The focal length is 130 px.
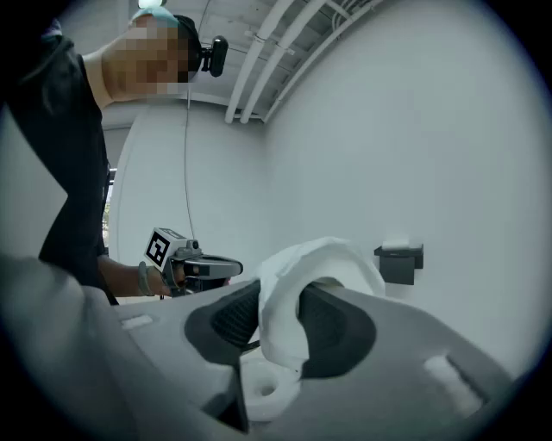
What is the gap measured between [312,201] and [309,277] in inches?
33.49

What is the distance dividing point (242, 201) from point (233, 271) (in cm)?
119.1

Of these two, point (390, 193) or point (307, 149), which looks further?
point (307, 149)

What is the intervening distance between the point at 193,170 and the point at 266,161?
849 millimetres

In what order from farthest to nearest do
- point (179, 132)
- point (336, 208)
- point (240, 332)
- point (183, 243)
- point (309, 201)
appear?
point (179, 132)
point (309, 201)
point (336, 208)
point (183, 243)
point (240, 332)

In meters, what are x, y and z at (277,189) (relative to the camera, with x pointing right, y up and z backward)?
(0.004, 0.284, -1.313)

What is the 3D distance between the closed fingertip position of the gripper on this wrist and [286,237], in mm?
1047

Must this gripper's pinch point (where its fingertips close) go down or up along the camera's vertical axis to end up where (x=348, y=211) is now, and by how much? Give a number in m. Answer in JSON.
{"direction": "up", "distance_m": 0.087}

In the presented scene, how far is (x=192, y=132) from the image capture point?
1181 mm

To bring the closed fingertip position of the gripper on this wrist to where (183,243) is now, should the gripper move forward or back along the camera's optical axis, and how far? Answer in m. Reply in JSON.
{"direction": "forward", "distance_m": 0.113}

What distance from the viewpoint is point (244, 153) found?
144.8cm

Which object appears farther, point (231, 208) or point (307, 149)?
point (231, 208)

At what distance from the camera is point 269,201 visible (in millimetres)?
1452

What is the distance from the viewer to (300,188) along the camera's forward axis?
1.008 m

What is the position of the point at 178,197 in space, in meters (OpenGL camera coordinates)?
(-0.915, 0.187, -1.045)

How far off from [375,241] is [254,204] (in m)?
1.155

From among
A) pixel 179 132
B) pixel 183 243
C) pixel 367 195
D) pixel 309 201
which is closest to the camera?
pixel 183 243

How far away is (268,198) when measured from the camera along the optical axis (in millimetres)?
1466

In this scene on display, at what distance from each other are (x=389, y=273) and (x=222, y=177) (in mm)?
1491

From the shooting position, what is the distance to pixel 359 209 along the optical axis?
1.972ft

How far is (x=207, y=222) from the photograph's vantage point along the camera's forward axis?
3.738ft

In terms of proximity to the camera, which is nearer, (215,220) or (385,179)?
(385,179)

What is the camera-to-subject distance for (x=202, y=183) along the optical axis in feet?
3.839

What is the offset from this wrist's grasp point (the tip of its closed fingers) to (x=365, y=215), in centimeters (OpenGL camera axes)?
(44.3, 6.2, -46.5)

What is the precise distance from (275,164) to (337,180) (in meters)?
0.825

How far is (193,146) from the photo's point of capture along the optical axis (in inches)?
46.07

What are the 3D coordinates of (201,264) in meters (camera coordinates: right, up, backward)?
(-0.128, -0.080, -0.196)
